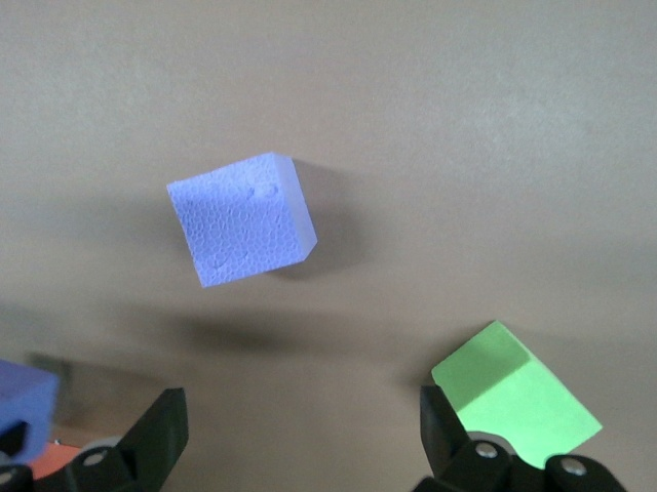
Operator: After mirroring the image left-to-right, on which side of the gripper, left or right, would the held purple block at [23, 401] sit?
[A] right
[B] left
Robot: A
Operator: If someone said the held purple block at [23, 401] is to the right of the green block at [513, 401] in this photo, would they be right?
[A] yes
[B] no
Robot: B
